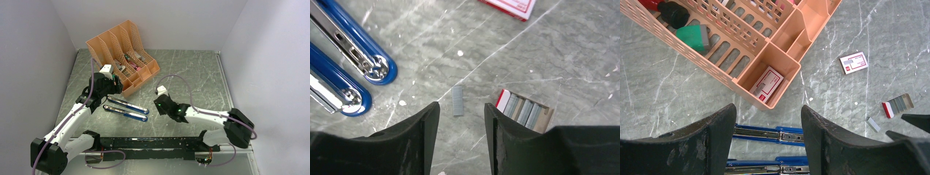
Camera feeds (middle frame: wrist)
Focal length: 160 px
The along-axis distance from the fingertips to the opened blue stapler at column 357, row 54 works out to 1.9 inches.
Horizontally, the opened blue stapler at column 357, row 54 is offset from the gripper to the left.
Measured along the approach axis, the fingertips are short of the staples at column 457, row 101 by 1.2 inches.
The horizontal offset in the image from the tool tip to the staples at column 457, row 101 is 0.3 inches to the left.
